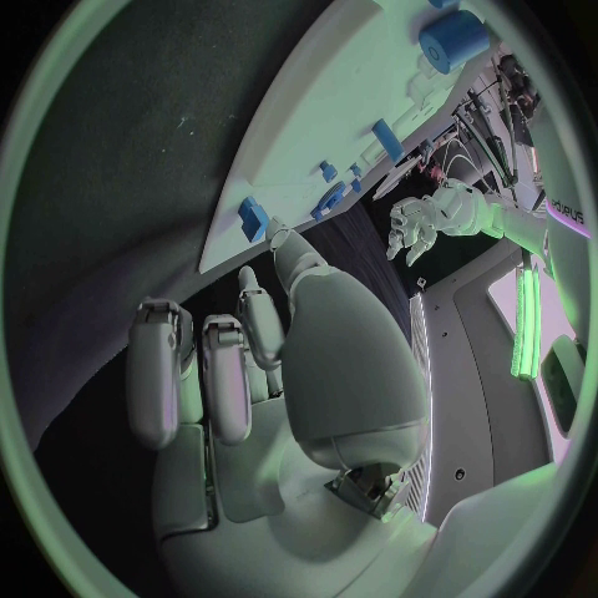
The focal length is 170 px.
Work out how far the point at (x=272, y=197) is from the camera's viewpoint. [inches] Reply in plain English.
It's 6.1in away.
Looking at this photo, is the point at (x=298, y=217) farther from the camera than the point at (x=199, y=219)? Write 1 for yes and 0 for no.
1
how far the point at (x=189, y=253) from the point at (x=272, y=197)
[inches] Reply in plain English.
~3.5in
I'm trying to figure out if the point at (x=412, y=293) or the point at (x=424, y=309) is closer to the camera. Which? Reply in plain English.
I'd say the point at (x=424, y=309).
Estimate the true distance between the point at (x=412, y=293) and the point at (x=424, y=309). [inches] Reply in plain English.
About 20.1in.
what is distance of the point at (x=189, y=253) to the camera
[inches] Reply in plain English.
5.3in.
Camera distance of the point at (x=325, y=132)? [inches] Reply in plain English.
I'd say 3.7in.
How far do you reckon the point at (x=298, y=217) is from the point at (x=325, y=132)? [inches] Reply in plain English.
My estimate is 7.5in.
